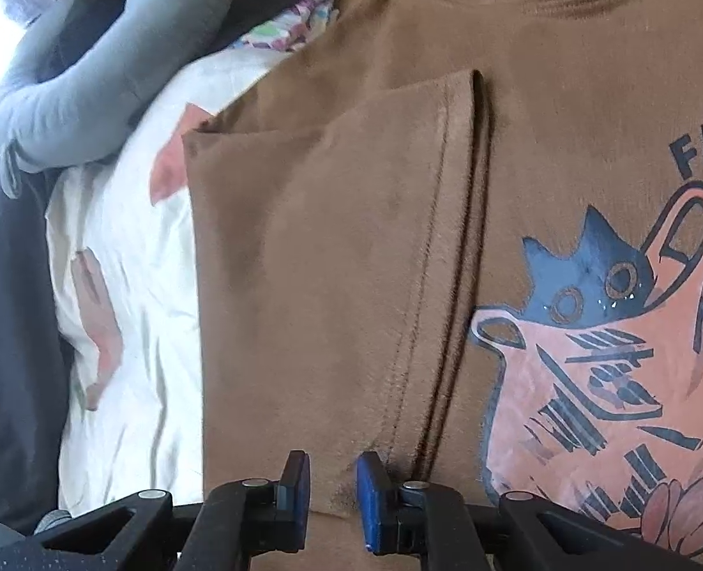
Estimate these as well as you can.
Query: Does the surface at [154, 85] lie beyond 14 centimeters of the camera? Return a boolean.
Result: true
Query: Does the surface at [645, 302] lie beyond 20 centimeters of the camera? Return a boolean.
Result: false
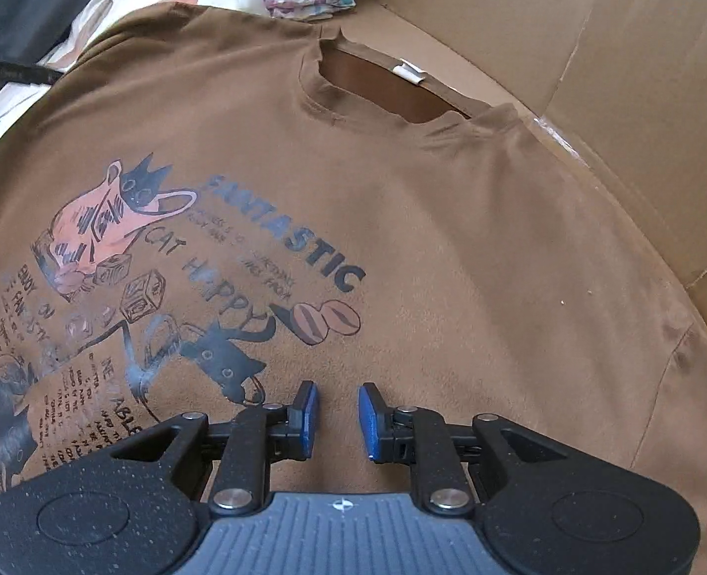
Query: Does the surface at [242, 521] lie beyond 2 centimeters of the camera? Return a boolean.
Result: true
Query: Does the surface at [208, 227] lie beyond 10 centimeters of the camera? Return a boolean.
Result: true
